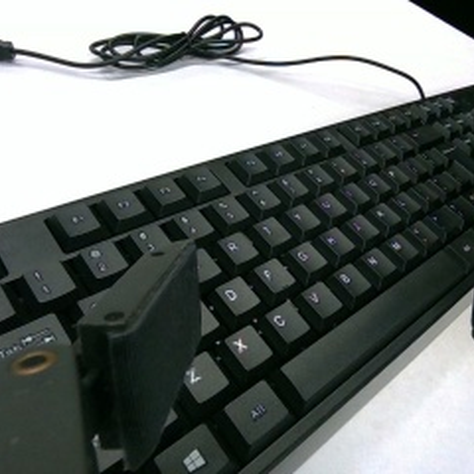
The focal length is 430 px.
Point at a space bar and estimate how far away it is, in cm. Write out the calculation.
Position in the image: (328, 360)
Opposite edges: (357, 312), (382, 342)
Span in pixels = sqrt((382 - 357)^2 + (342 - 312)^2) = 39 px
True span: about 1.5 cm
Depth = focal length * true span / span in pixels = 430 * 1.5 / 39 = 16.5 cm
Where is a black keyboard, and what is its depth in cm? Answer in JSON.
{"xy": [336, 220], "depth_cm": 20.4}
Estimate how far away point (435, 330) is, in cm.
20.2
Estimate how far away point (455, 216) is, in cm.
23.3
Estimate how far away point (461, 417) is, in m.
0.174
